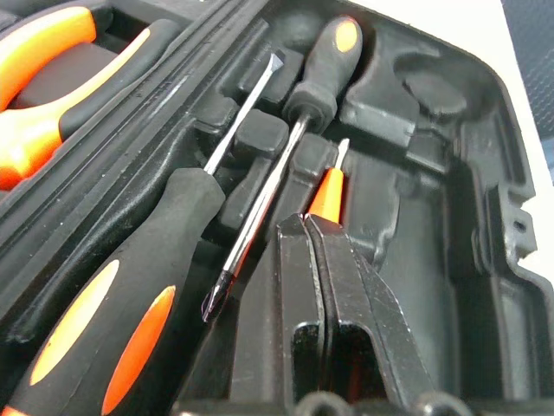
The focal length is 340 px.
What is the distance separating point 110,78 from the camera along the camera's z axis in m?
0.12

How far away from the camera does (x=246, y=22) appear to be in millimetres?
161

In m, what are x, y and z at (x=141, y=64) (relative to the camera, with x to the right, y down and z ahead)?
(-0.052, -0.056, 0.130)

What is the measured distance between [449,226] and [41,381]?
0.15 metres

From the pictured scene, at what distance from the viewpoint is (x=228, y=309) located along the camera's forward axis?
0.10m

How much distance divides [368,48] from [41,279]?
18.8 centimetres

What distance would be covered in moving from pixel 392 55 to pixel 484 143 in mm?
70

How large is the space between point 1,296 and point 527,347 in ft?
0.47

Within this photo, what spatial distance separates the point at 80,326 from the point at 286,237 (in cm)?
5.2

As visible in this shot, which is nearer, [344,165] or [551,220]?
[344,165]

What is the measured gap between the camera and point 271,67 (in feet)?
0.54

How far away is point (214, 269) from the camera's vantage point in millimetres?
111

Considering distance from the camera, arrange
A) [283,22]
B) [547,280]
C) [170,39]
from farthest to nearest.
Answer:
[283,22] → [170,39] → [547,280]

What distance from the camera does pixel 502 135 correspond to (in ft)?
0.54

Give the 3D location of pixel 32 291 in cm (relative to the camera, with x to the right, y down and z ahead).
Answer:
(-5.8, 2.0, 7.9)

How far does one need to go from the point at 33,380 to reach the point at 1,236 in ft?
0.12

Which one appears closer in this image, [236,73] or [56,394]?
[56,394]

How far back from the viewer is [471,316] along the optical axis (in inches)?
4.62

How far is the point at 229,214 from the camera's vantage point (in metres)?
0.11

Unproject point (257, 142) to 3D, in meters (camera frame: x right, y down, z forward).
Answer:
(-0.007, -0.025, 0.128)

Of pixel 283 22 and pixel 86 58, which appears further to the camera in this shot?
pixel 283 22

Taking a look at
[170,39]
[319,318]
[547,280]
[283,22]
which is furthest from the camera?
[283,22]

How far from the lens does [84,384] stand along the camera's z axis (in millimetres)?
73
